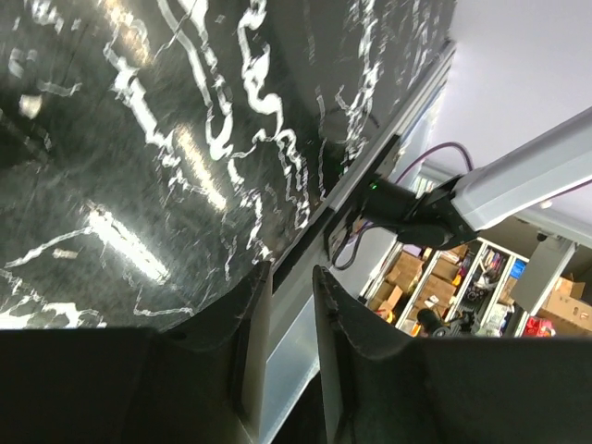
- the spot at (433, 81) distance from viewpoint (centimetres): 57
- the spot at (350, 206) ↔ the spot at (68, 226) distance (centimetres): 35
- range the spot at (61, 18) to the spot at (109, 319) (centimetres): 15
